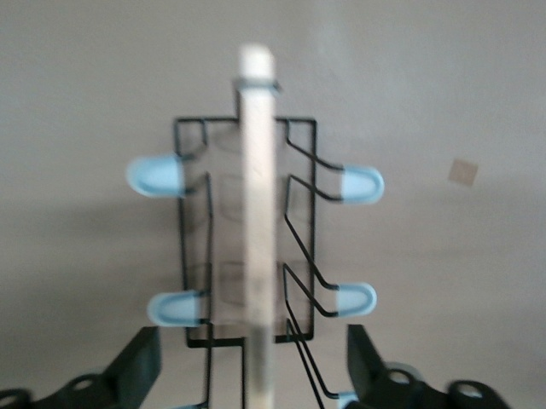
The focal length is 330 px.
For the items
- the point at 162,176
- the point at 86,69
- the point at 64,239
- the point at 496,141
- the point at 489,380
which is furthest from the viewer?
the point at 489,380

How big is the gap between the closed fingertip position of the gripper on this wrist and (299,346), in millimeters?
209

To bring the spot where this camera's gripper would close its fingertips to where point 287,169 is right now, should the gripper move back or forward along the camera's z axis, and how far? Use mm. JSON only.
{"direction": "forward", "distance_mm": 158}

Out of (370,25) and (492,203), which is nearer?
(370,25)

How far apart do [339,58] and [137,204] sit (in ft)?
0.78

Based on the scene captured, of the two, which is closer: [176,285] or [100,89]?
[100,89]

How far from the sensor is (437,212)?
346 mm

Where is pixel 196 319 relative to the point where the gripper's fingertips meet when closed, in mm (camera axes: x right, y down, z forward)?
(-33, -1, 16)

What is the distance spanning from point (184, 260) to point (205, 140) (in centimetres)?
12.0

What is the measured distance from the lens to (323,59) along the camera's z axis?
1.011 ft

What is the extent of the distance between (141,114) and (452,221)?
1.085 ft

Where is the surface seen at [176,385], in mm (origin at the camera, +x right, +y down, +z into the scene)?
(-107, 191, 352)

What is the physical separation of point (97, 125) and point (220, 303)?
20.8 centimetres

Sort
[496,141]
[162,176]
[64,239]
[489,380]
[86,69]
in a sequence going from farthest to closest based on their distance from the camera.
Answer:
[489,380] → [496,141] → [64,239] → [86,69] → [162,176]

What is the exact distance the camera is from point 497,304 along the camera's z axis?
0.37 meters

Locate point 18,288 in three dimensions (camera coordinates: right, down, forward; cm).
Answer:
(-24.9, 7.8, 31.7)

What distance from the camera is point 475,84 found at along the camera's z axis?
1.071ft

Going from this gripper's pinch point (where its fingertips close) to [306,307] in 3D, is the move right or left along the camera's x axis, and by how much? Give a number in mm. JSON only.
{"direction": "right", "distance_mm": 43}

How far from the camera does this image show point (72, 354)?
0.33 meters

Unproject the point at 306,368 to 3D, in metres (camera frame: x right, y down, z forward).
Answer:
(0.034, 0.176, 0.360)

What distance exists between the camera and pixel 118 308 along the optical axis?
13.04 inches

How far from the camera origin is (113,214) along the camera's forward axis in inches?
12.40

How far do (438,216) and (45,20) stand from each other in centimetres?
41.1

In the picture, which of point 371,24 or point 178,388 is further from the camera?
point 178,388

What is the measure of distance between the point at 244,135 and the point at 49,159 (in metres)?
0.25

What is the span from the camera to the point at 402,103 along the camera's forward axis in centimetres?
32.2

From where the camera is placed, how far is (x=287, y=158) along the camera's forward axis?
0.32 meters
